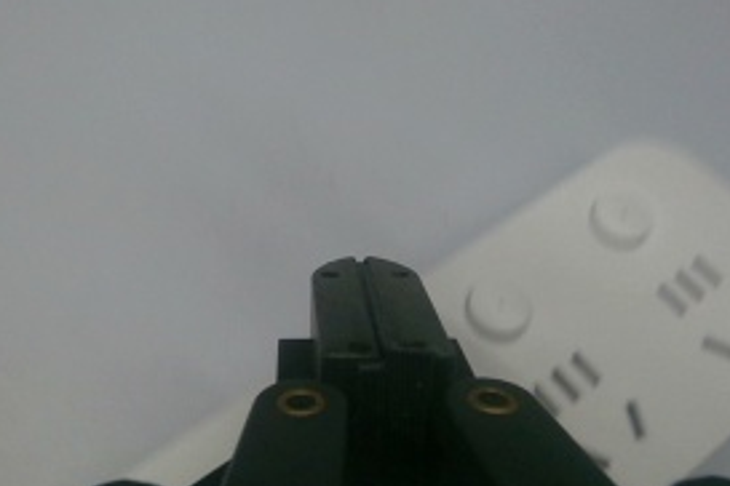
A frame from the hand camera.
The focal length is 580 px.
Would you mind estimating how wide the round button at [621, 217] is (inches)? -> about 0.6 inches
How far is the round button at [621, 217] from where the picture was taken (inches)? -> about 5.7 inches
